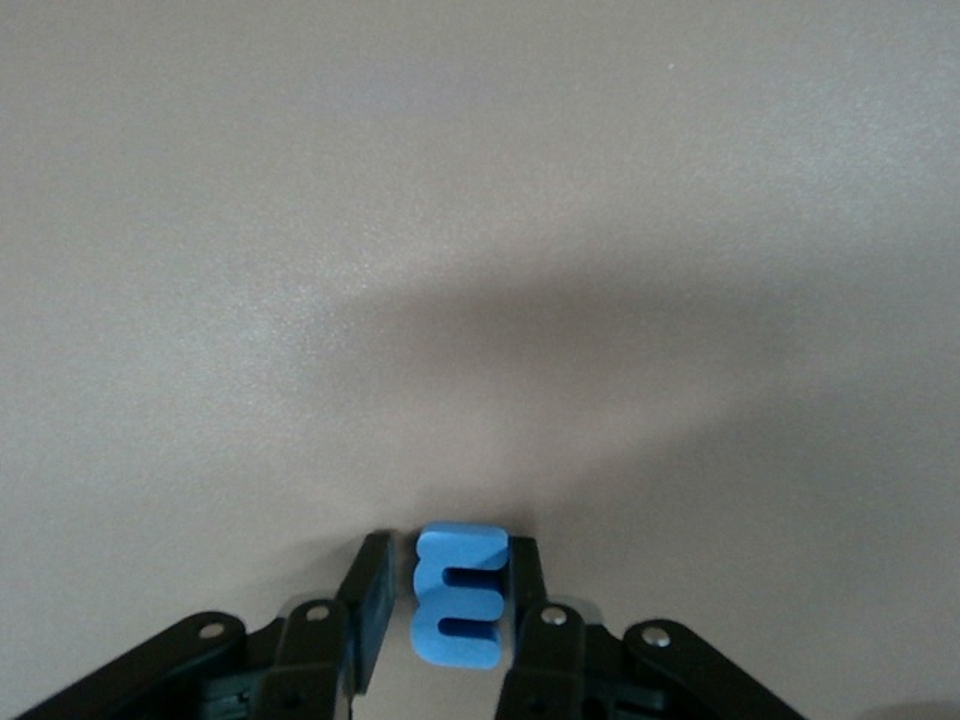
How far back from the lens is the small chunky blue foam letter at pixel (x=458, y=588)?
149 millimetres
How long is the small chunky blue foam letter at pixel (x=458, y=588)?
37 millimetres
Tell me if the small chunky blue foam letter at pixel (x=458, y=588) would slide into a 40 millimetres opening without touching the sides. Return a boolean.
True
